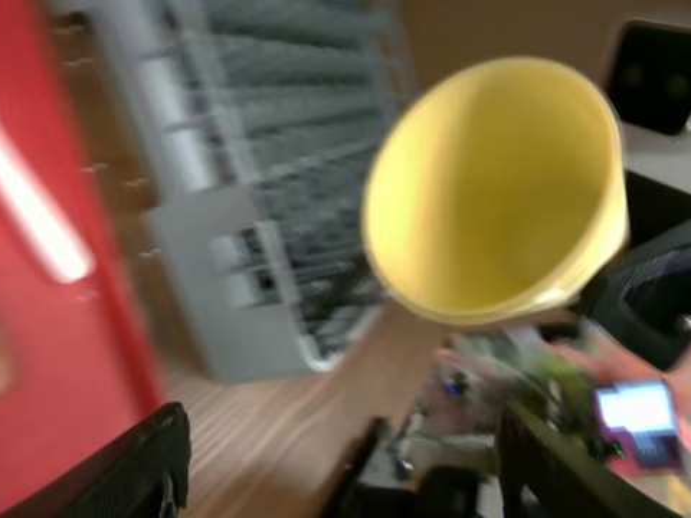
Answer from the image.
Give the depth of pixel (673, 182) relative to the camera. 7.8 inches
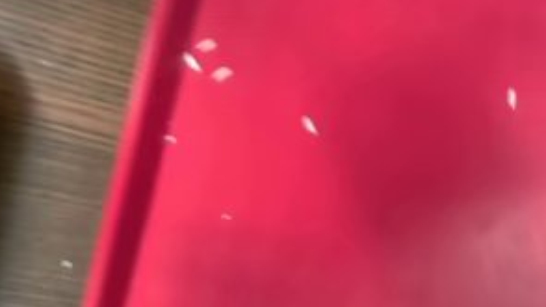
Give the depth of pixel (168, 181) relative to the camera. 8.7 inches
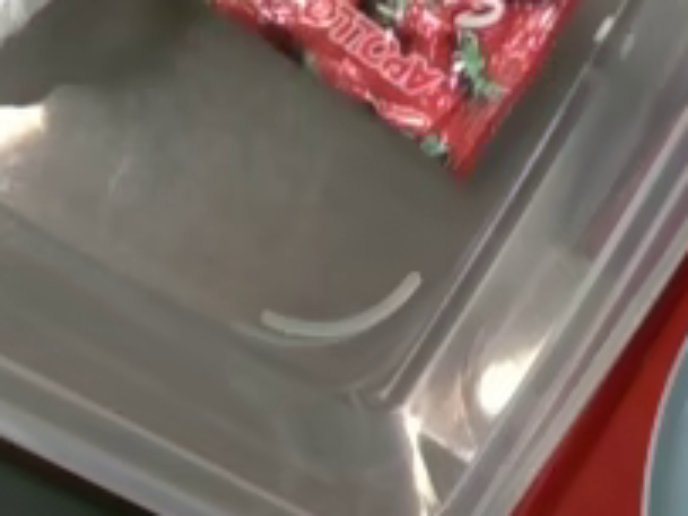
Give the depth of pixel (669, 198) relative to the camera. 6.6 inches
